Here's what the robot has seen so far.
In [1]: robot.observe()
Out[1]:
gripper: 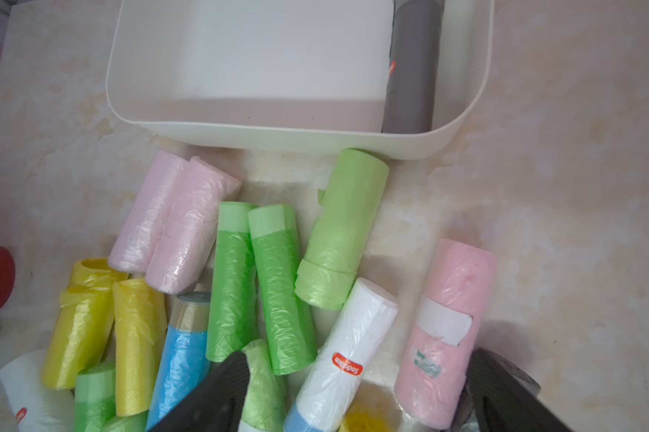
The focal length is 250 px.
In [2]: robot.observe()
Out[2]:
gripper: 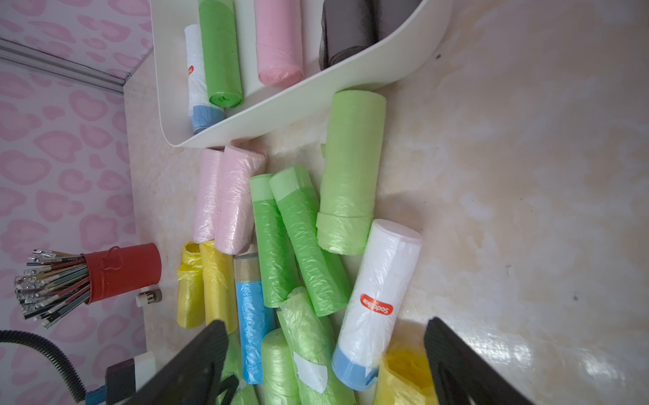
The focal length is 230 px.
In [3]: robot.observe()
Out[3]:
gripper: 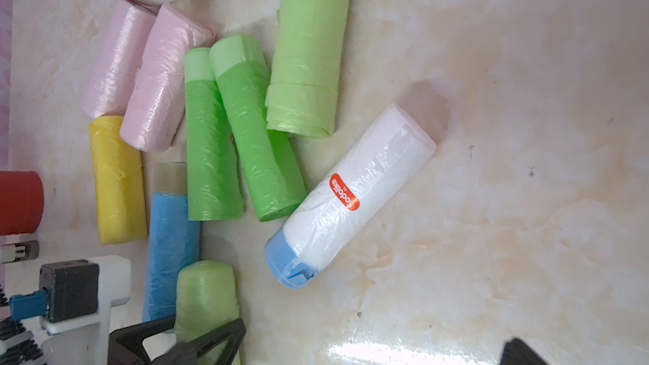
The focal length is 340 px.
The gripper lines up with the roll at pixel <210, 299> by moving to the left.
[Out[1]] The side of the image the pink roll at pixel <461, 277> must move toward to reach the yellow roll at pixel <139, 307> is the left.
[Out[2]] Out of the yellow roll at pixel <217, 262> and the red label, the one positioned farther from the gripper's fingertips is the yellow roll.
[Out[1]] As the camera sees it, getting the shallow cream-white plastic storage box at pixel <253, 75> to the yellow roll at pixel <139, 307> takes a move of 4.1in left, 10.0in down and 1.7in back.
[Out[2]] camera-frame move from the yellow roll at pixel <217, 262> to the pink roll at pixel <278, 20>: 4.0in right, 10.0in up and 3.4in back
